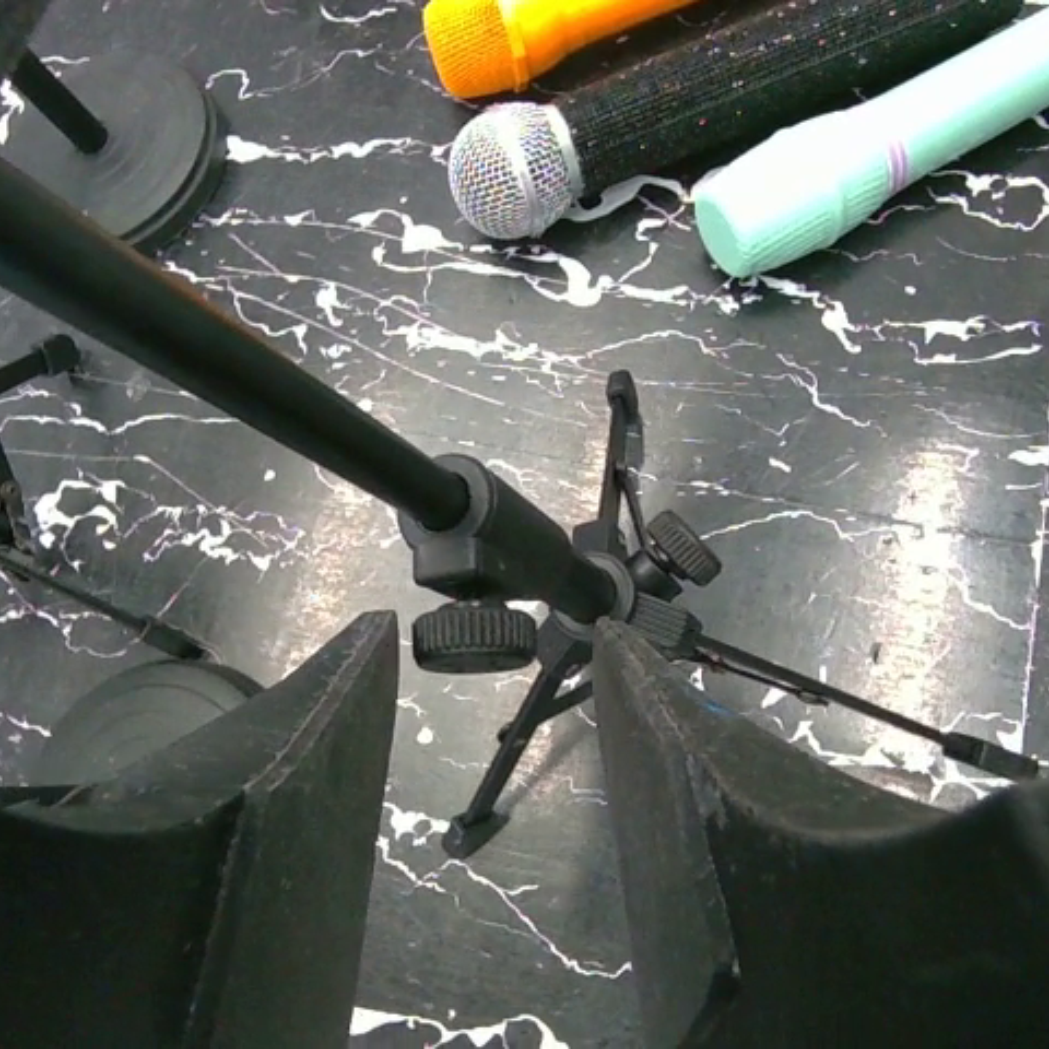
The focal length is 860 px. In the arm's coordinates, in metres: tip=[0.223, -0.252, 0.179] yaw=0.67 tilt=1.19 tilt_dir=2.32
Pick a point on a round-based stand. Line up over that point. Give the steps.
Round-based stand: at (149, 704)
Where the gripper would land: (493, 636)
Error right in the image ≈ -0.160 m
Error up in the image ≈ 0.007 m (as if seen from straight overhead; perspective puts the point's pixel below the landing spot)
Image right, in the arm's axes = (cos(yaw), sin(yaw)) = (cos(0.67), sin(0.67)) = (0.784, 0.621)
Image up, in the arm's axes = (-sin(yaw), cos(yaw)) = (-0.621, 0.784)
Move = error right × image right + error up × image up = -0.160 × (0.784, 0.621) + 0.007 × (-0.621, 0.784) = (-0.130, -0.094) m
New position = tip + move = (0.223, -0.252) + (-0.130, -0.094) = (0.093, -0.346) m
Distance to move = √((-0.130)² + (-0.094)²) = 0.160 m
Lined up before moving (within 0.02 m)? 0.160 ≥ 0.02, so no
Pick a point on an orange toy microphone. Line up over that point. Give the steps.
Orange toy microphone: at (488, 44)
Where the gripper would land: (493, 636)
Error right in the image ≈ -0.028 m
Error up in the image ≈ 0.270 m
Image right, in the arm's axes = (cos(yaw), sin(yaw)) = (cos(0.67), sin(0.67)) = (0.784, 0.621)
Image up, in the arm's axes = (-sin(yaw), cos(yaw)) = (-0.621, 0.784)
Move = error right × image right + error up × image up = -0.028 × (0.784, 0.621) + 0.270 × (-0.621, 0.784) = (-0.190, 0.194) m
New position = tip + move = (0.223, -0.252) + (-0.190, 0.194) = (0.033, -0.058) m
Distance to move = √((-0.190)² + 0.194²) = 0.272 m
Lined up before moving (within 0.02 m)? 0.272 ≥ 0.02, so no
